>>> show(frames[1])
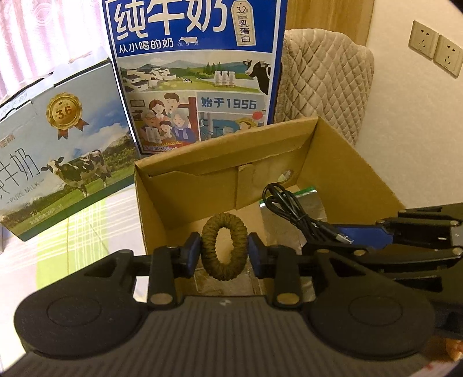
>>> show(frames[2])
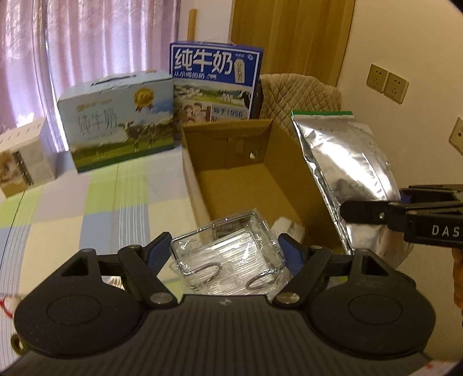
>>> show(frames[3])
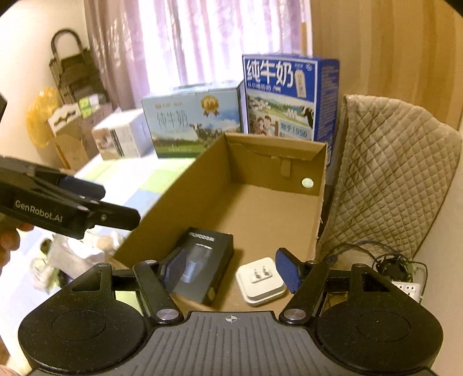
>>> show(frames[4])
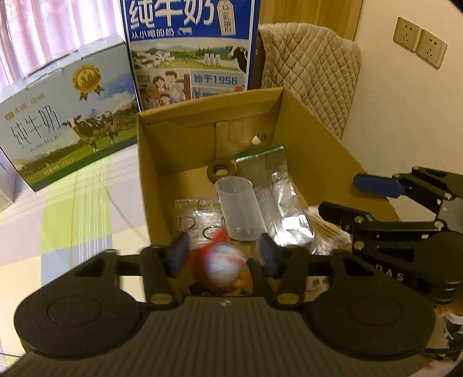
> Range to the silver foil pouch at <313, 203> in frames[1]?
I'd estimate 0.255 m.
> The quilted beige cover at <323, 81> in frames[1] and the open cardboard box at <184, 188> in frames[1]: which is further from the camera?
The quilted beige cover lies farther out.
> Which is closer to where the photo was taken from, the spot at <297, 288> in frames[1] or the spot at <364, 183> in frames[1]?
Pretty sure it's the spot at <297, 288> in frames[1].
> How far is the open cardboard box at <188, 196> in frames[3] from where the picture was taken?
Its depth is about 0.364 m.
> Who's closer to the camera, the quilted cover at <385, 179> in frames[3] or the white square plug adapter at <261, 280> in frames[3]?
The white square plug adapter, I think.
